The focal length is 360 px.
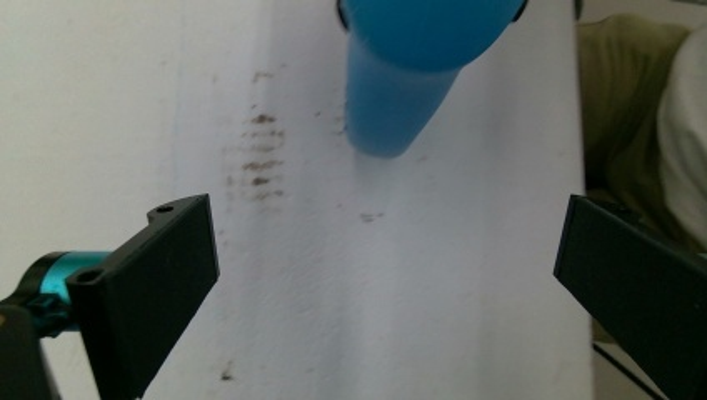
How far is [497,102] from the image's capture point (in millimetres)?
269

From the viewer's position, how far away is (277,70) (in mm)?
264

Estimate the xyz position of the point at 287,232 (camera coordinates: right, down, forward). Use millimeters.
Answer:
(-45, 24, 253)

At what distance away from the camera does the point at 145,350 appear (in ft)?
0.23

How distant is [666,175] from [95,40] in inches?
20.59

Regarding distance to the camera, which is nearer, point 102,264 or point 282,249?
point 102,264

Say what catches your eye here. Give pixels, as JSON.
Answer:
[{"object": "bottle", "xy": [417, 67]}]

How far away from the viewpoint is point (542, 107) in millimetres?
270

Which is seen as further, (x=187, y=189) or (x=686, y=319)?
(x=187, y=189)

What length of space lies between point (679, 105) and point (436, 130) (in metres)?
0.27

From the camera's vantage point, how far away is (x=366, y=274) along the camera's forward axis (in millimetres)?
253

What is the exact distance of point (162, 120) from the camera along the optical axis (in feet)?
0.84

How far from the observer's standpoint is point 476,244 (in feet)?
0.85

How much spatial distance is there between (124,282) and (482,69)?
0.27 meters

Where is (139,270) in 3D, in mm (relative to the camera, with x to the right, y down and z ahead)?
(-40, 14, 68)

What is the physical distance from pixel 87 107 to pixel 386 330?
0.865 feet

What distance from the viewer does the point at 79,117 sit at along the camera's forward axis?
254 millimetres
